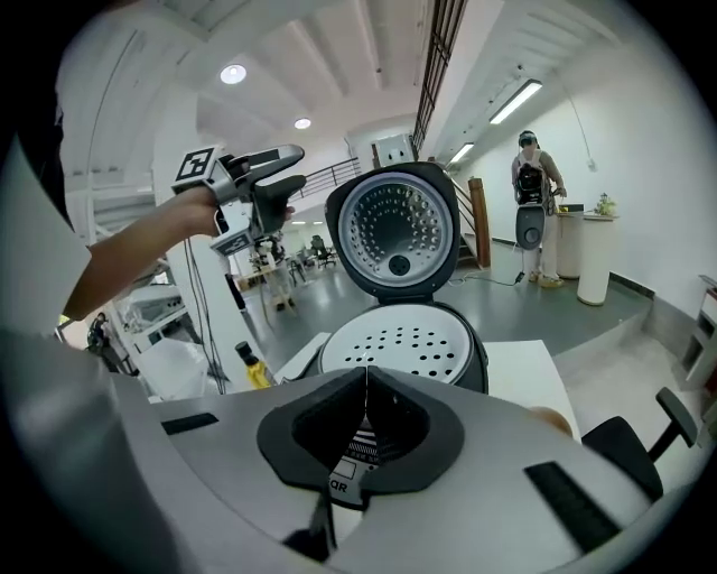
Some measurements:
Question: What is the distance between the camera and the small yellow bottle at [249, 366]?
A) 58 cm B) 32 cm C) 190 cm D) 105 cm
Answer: B

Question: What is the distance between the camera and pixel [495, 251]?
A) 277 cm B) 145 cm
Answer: A

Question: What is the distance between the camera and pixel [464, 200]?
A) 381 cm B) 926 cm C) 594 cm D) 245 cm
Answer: D

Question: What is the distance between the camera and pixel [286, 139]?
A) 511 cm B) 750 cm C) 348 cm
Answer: A

